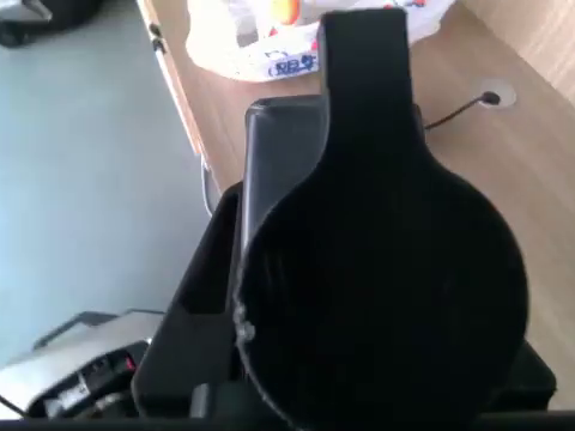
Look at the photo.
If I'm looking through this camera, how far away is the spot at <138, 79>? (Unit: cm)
167 centimetres
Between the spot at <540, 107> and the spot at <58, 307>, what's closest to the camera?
the spot at <540, 107>
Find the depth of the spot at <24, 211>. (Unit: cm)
132 centimetres
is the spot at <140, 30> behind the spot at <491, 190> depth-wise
yep
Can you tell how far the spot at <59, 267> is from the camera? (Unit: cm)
122 centimetres
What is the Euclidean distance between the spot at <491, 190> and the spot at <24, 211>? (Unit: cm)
144 centimetres
